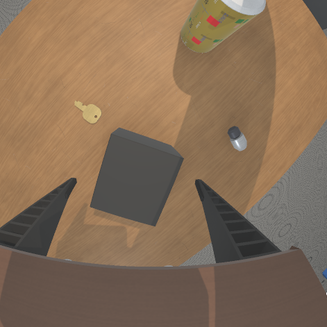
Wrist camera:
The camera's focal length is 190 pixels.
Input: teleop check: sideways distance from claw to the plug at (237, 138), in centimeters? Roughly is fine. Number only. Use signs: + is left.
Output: -13
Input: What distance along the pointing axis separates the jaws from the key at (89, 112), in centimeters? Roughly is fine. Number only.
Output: 13
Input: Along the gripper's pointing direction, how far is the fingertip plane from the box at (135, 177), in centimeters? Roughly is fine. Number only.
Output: 4
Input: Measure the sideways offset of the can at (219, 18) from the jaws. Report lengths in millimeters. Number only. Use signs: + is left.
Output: -73
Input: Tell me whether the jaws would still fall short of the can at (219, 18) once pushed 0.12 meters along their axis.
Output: No
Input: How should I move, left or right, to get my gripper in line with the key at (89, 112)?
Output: left
